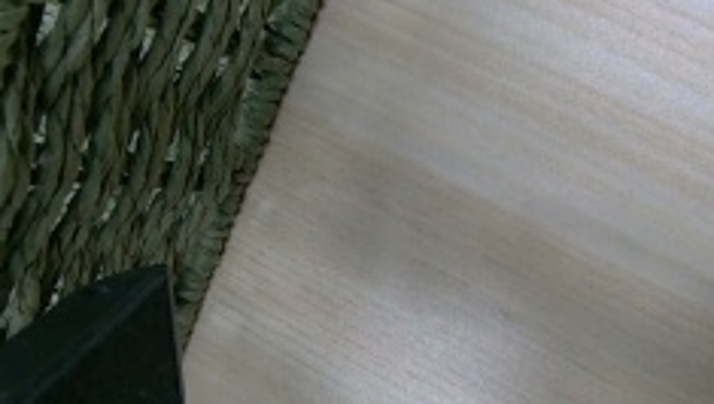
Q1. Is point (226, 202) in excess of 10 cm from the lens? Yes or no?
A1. Yes.

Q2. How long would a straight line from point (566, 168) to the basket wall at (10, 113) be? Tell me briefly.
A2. My estimate is 8.9 cm.

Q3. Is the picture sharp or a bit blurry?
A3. A bit blurry

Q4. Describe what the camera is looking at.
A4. A greenish woven item, like part of a basket or mat, fills the left side. Beside it is a pale surface with a wood grain pattern. A dark, pointed piece, probably part of the gripper, pokes in at the lower left.

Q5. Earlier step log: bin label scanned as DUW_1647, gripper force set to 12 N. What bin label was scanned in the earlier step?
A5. DUW_1647

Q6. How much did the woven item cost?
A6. Can't tell from the photo

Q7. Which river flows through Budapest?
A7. The Danube

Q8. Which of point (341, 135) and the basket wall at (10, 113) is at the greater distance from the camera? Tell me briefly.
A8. Probably point (341, 135).

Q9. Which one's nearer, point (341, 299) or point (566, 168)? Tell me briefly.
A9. Point (566, 168) is the nearer one.

